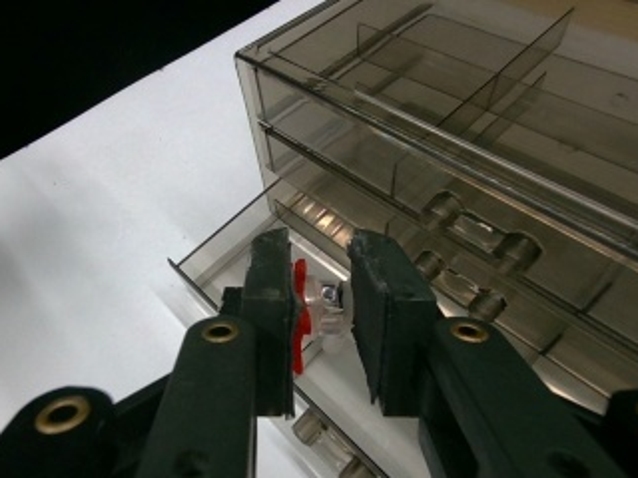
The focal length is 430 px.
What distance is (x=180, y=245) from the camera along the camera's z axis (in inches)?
9.84

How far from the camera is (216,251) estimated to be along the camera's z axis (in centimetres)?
22.5

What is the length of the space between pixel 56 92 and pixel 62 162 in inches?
7.29

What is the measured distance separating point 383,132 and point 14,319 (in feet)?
0.73

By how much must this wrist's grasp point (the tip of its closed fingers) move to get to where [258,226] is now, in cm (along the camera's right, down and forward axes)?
(-3.4, -1.4, 12.7)

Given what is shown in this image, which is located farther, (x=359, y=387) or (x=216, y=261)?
(x=216, y=261)

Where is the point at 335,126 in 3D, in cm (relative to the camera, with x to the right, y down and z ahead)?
(0.6, -4.3, 16.5)

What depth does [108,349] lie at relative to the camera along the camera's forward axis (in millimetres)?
214

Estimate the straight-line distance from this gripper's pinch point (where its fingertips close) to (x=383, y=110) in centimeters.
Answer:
6.5

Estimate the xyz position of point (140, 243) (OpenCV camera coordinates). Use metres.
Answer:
(-0.107, 0.003, 0.253)

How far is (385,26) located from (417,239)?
12.1cm

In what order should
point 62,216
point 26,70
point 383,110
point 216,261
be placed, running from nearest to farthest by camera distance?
point 383,110
point 216,261
point 62,216
point 26,70

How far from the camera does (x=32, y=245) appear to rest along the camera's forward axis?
0.843ft

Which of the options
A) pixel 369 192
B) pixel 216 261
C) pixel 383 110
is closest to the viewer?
pixel 383 110

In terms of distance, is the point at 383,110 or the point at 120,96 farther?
the point at 120,96

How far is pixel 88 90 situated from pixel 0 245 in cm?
25.3

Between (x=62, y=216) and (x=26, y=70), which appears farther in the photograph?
(x=26, y=70)

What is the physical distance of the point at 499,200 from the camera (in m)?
0.13

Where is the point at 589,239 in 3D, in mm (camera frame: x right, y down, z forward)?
(70, 0, 117)

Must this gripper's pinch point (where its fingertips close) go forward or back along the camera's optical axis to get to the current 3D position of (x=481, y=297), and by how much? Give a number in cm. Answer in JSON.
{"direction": "forward", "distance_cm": 4.6}

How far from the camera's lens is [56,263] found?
0.25 m

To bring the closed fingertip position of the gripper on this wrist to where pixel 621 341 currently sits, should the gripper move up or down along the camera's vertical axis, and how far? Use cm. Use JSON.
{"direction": "down", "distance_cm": 2.3}

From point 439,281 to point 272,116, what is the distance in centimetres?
10.0

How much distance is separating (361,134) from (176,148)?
0.616 ft

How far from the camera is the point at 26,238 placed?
26.2 cm

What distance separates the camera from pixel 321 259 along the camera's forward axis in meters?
0.24

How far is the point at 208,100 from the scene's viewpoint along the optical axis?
33.0cm
